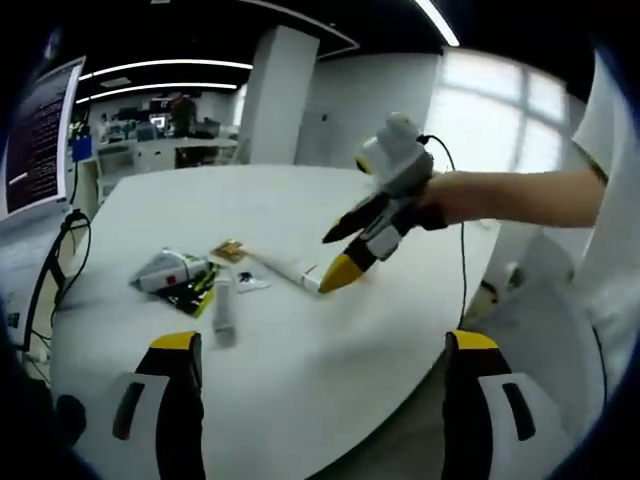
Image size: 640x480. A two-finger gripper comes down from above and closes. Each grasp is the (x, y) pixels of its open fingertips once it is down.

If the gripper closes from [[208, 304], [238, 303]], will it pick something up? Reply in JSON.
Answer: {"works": true}

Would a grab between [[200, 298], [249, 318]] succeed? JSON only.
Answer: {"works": true}

